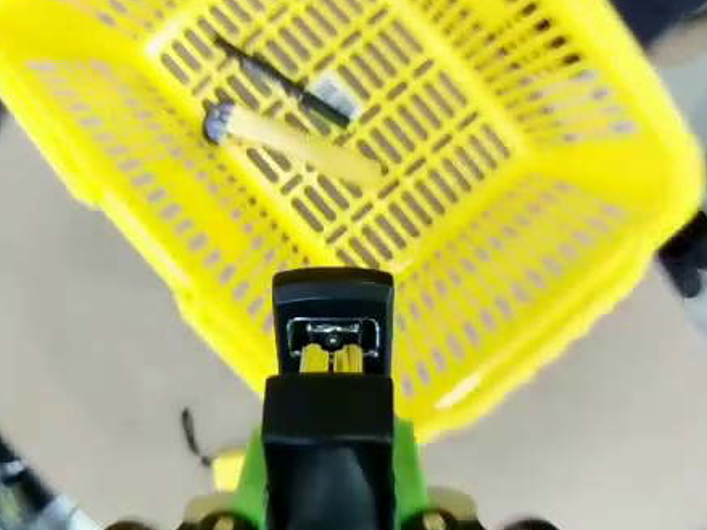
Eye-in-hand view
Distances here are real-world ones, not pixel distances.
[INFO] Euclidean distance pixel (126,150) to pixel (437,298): 21.9 centimeters.
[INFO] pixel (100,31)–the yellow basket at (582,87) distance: 32.2 centimeters.
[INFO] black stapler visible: True.
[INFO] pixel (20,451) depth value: 51.6 centimeters.
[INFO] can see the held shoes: False.
